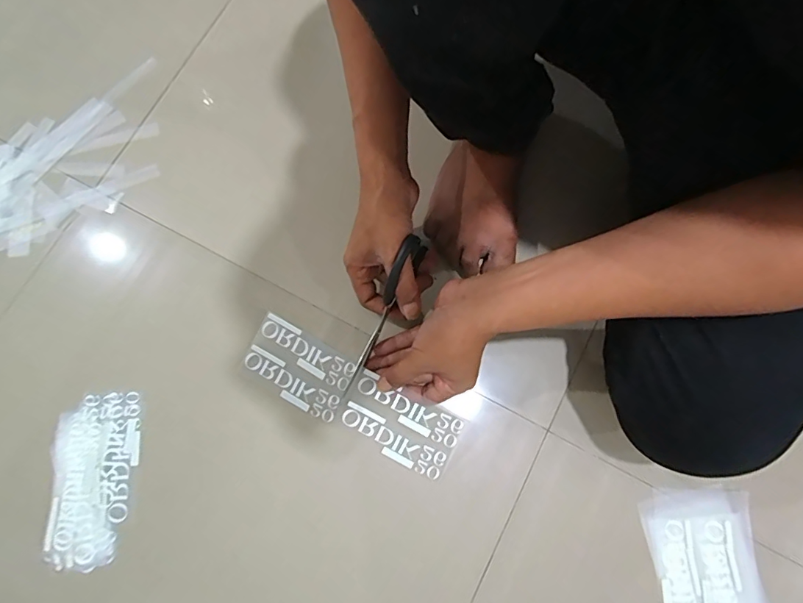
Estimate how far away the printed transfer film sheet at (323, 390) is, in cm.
47.9
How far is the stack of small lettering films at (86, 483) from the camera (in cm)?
46.7
